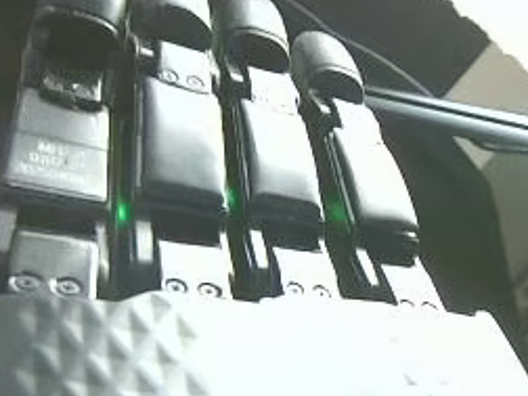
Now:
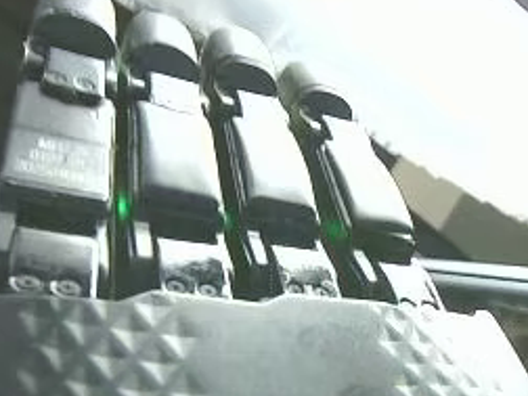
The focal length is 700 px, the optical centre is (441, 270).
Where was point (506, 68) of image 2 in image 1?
out of view
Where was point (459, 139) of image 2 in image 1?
out of view
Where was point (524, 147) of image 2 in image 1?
out of view
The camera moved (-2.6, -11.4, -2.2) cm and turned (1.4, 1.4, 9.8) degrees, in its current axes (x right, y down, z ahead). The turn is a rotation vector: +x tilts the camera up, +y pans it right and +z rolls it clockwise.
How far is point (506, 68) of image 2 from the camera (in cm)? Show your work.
In image 1: out of view, so can't triangulate
Estimated depth: about 55.3 cm
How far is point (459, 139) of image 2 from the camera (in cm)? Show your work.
In image 1: out of view, so can't triangulate
Estimated depth: about 57.0 cm
